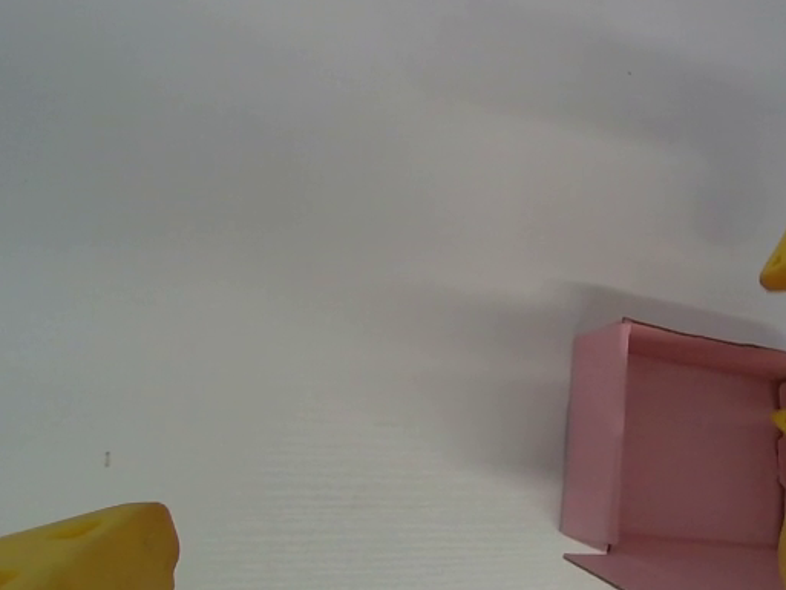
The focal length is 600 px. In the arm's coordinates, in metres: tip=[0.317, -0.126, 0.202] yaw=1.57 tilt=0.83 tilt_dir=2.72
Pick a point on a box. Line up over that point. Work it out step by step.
Box: at (690, 465)
Where the gripper would land: (292, 504)
Offset right in the image ~ 0.214 m
Offset up in the image ~ 0.018 m
Image right, in the arm's axes = (cos(yaw), sin(yaw)) = (cos(1.57), sin(1.57)) = (0.001, 1.000)
Image up, in the arm's axes = (-sin(yaw), cos(yaw)) = (-1.000, 0.001)
Move = offset right * image right + offset up * image up = 0.214 * (0.001, 1.000) + 0.018 * (-1.000, 0.001) = (-0.018, 0.214) m
New position = tip + move = (0.317, -0.126) + (-0.018, 0.214) = (0.299, 0.088) m
Distance to move = sqrt((-0.018)**2 + 0.214**2) = 0.215 m
Lined up already (within 0.02 m)? 0.215 >= 0.02, so no
